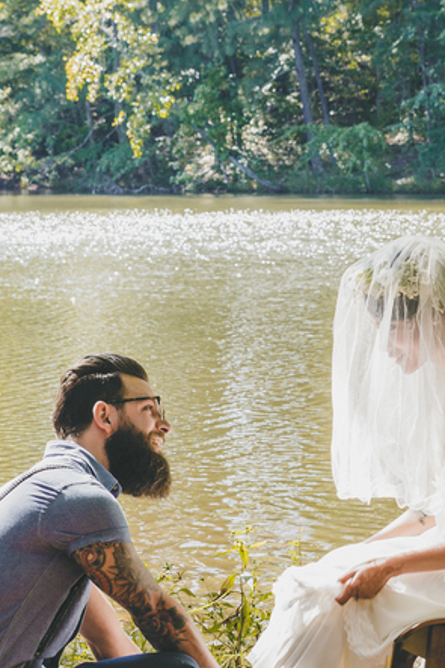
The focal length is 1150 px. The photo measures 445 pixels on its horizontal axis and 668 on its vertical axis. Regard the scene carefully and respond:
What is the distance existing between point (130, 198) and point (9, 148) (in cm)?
553

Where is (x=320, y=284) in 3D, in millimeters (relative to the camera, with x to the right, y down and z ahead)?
(1282, -653, 14949)

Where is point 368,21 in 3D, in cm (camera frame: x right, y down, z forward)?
(507, -1084, 3910)

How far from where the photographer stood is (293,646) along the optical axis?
2.78 m

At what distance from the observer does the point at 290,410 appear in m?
8.58

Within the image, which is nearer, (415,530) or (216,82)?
(415,530)

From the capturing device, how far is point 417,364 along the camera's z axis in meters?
2.92

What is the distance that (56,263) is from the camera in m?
17.9

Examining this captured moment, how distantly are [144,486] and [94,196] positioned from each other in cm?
3730

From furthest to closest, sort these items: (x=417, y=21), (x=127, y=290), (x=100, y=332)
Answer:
(x=417, y=21) > (x=127, y=290) > (x=100, y=332)

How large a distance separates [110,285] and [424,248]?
12311 mm

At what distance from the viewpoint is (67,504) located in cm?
251

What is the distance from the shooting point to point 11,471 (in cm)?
719

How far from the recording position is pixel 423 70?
38398 millimetres

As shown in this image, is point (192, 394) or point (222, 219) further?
point (222, 219)

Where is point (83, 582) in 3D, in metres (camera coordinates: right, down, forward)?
(-0.31, 0.56, 2.64)

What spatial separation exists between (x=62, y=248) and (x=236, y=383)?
37.4ft

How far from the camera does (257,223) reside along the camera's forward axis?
25141 millimetres

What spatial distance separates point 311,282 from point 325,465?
7968mm

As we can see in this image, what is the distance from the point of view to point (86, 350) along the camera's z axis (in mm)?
10765

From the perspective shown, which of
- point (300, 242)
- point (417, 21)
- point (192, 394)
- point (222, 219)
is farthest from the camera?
point (417, 21)

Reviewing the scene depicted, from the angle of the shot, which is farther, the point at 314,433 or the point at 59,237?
the point at 59,237

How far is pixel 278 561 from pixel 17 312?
26.0ft
